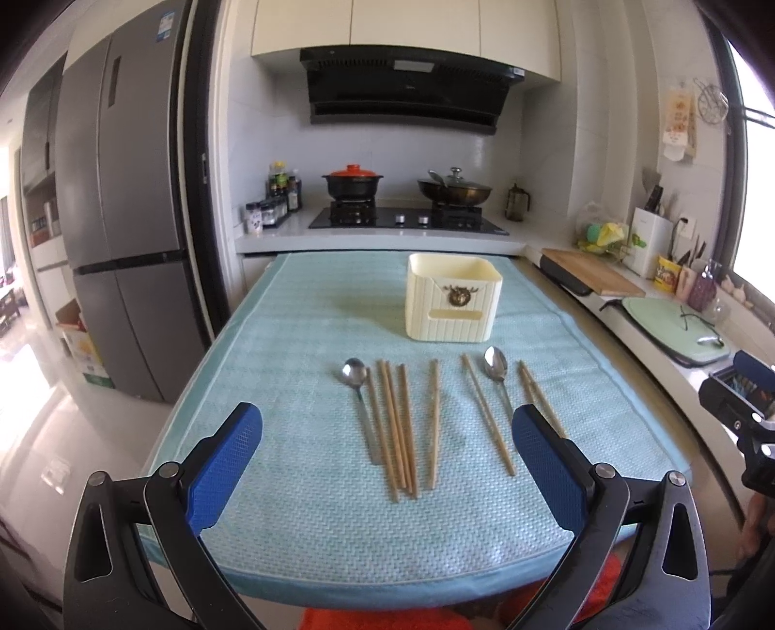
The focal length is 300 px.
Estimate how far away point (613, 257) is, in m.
0.899
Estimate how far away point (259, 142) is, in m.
1.017
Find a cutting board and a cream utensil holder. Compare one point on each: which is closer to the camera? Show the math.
Cutting board: pixel (582, 265), depth ≈ 74.3 cm
Cream utensil holder: pixel (453, 294), depth ≈ 48.3 cm
Compare the depths: 48.3 < 74.3
Answer: cream utensil holder
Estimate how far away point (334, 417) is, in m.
0.379
